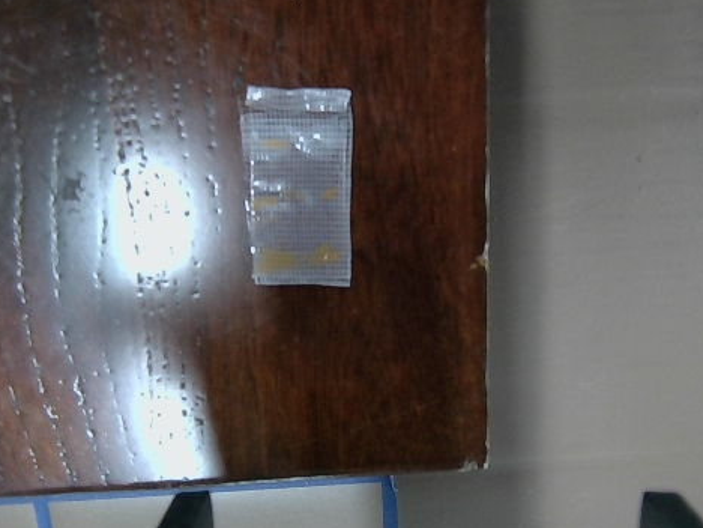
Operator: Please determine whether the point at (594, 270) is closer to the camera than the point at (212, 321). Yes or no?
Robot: No.
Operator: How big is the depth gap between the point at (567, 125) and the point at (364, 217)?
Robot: 188 millimetres.
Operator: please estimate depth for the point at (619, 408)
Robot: 459 millimetres.
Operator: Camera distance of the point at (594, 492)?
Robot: 477 millimetres.
